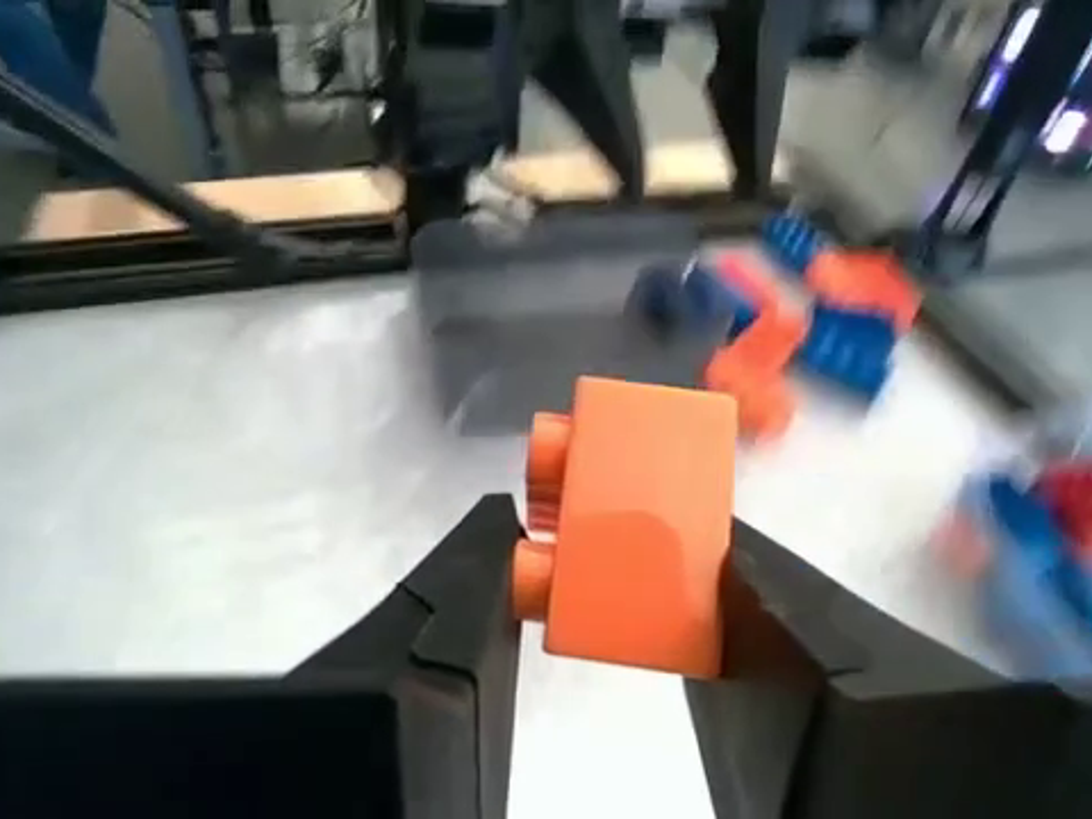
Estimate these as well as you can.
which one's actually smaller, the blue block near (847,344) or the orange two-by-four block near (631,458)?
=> orange two-by-four block
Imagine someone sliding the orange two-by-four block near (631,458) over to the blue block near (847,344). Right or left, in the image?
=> right
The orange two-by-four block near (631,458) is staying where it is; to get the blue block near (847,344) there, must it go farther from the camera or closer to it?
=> closer
